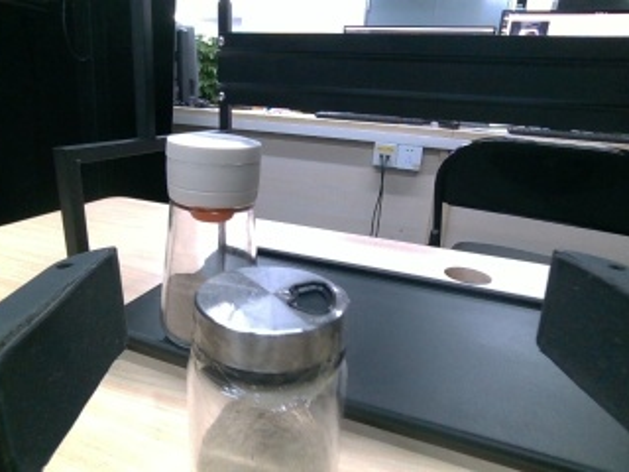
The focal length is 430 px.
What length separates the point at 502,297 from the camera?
1.338ft

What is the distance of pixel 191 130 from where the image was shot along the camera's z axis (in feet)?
6.290

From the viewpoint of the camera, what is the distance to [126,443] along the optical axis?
235 mm

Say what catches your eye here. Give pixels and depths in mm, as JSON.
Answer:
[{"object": "steel-lid jar", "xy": [268, 378], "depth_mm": 138}]

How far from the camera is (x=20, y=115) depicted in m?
1.349

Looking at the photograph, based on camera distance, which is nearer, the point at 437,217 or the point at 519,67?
the point at 519,67

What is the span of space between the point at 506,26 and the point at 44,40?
1.702 meters

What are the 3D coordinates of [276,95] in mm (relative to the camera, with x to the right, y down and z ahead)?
(-38, -136, 413)

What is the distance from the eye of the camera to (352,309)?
14.96 inches

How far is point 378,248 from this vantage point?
557mm

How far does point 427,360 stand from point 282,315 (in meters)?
0.205

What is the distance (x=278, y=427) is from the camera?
0.476 ft

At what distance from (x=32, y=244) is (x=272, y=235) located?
11.45 inches

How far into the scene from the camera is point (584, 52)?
1.078ft

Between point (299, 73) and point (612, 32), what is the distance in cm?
170.7

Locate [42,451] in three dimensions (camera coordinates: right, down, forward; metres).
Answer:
(-0.041, 0.032, 0.061)

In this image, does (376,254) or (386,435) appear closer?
(386,435)

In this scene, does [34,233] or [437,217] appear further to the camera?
[437,217]
